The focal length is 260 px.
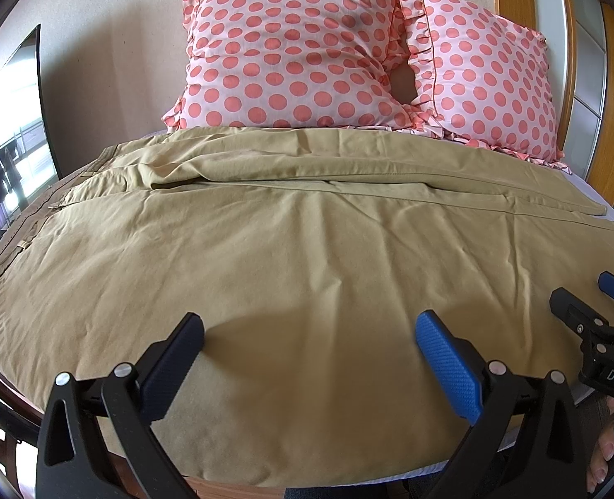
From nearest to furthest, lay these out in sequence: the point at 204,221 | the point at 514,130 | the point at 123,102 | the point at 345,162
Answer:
the point at 204,221 → the point at 345,162 → the point at 514,130 → the point at 123,102

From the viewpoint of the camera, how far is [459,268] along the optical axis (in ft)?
0.45

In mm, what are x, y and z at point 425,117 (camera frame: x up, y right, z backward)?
(248, 222, -394)

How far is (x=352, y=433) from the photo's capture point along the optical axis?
7.4 centimetres

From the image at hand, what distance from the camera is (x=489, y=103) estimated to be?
1.035ft

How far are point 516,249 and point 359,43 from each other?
0.45 metres

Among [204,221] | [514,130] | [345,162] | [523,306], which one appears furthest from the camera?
[514,130]

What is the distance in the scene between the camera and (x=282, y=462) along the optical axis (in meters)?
0.07

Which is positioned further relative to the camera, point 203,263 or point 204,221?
point 204,221

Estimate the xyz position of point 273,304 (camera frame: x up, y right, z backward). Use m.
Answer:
(-0.027, -0.017, -0.121)

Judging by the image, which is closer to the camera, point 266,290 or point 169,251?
point 266,290

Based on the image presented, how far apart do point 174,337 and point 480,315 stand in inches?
5.72

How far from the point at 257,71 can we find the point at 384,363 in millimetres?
422

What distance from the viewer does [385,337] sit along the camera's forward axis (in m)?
0.11

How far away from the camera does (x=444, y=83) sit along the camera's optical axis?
1.154 ft

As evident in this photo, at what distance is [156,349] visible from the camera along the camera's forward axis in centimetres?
7.5

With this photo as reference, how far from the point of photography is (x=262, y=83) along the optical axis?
0.33m

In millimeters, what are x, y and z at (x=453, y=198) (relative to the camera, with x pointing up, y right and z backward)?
(47, 134, -201)

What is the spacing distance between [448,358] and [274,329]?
75 mm

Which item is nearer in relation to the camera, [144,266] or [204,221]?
[144,266]

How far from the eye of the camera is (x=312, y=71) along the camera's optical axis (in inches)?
13.42

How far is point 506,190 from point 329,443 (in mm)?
281

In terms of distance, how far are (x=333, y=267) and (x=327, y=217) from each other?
4.9cm
